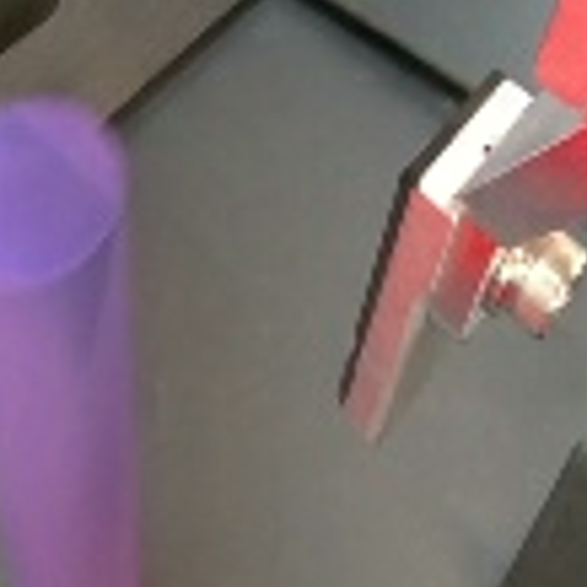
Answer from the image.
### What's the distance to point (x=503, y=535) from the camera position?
roughly 11.3 in

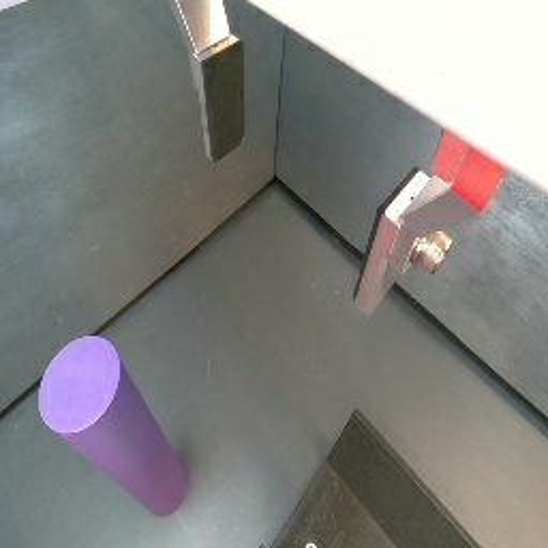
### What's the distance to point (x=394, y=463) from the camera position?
roughly 9.2 in

